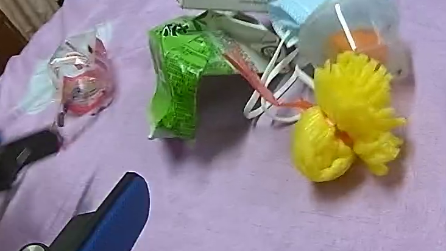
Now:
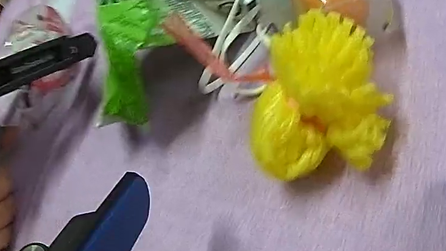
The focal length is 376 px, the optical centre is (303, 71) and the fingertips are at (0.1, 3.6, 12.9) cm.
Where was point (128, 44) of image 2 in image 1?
[189, 69]
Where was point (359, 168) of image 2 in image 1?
[377, 175]
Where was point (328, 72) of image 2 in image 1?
[359, 94]
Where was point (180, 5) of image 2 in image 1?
[229, 44]
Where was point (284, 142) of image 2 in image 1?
[321, 150]
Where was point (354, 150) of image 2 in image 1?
[375, 157]
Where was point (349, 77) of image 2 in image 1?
[375, 100]
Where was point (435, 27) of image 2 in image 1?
[438, 72]
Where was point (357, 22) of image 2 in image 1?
[381, 63]
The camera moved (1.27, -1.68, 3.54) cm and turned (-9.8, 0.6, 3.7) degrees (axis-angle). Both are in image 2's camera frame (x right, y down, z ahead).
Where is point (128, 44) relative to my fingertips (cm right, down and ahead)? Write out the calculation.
Same point in image 1: (189, 69)
Lens distortion: too large to triangulate
Depth by eye ≈ 14.2 cm
Right of the camera ≈ -7.2 cm
Down from the camera ≈ -1.1 cm
Offset = (right, down, depth) - fingertips = (-7.2, -1.1, 14.2) - (0.1, 3.6, 12.9) = (-7.3, -4.7, 1.3) cm
Is that point where the fingertips would close? no
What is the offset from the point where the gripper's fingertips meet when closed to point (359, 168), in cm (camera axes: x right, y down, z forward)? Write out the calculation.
Same point in image 1: (377, 175)
Lens distortion: small
Corrected for the turn = (377, 175) rotated by (9.8, -0.6, -3.7) degrees = (375, 104)
Shift in y = 104 - 168 = -64 px
Pixels from centre = 104 - 71 = 33 px
Depth = (focal length · move down - pixels from centre · move ahead) / shift = (376 · (-1.68) - 33 · 3.54) / (-64) = (-631.68 - 116.82) / (-64) = -748.5 / (-64) = 11.7 cm
Right of the camera = (x - centre x) · depth / focal length = (359 - 303) · 11.7 / 376 = 1.7 cm
Down from the camera = (y - centre y) · depth / focal length = (168 - 71) · 11.7 / 376 = 3.0 cm
Offset = (right, down, depth) - fingertips = (1.7, 3.0, 11.7) - (0.1, 3.6, 12.9) = (1.6, -0.6, -1.2) cm
Is that point where the fingertips would close? yes
